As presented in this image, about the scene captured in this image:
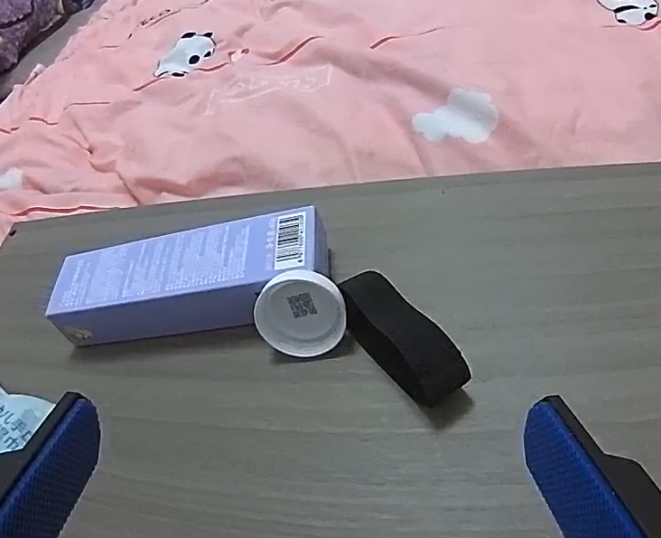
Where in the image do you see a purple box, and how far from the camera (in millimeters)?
(187,275), 259 millimeters

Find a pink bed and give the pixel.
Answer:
(494, 49)

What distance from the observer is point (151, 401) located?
0.840 feet

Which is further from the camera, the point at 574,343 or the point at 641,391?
the point at 574,343

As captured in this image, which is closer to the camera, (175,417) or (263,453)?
(263,453)

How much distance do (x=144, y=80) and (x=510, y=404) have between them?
0.654 m

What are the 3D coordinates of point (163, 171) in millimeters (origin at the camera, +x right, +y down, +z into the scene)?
(-165, -96, 527)

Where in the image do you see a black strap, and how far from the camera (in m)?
[408,338], 0.212 m

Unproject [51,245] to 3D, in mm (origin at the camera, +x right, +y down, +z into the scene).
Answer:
(-199, -15, 361)

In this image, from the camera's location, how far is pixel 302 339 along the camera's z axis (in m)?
0.247

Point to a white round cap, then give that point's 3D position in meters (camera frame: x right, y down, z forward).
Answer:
(300,311), at (-0.013, 0.019, 0.242)

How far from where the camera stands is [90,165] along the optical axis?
598 mm

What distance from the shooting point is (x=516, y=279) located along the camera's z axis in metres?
0.249

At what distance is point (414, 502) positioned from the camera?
0.644 feet

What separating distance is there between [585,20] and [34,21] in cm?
138.7

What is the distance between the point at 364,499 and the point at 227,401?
80 mm

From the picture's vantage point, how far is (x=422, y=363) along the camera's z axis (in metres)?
0.206

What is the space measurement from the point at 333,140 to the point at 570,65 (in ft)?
0.751

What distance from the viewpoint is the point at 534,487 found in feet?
0.612

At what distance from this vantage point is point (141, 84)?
2.229 ft

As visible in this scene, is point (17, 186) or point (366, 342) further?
point (17, 186)
